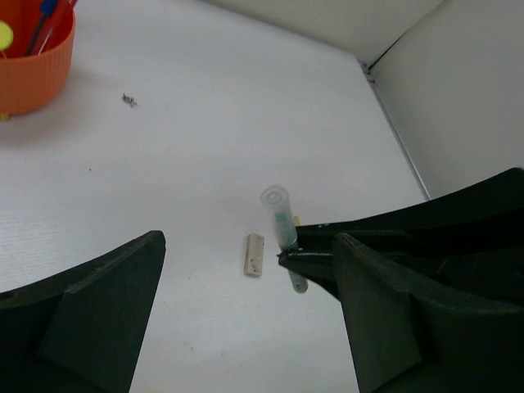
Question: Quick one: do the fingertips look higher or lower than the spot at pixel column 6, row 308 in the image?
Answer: The fingertips are higher in the image.

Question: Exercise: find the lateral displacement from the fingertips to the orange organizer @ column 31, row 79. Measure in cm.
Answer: 20.4 cm to the left or so.

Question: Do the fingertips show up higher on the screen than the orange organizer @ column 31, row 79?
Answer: No.

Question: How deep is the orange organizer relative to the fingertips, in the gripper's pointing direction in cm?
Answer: Roughly 18.8 cm.

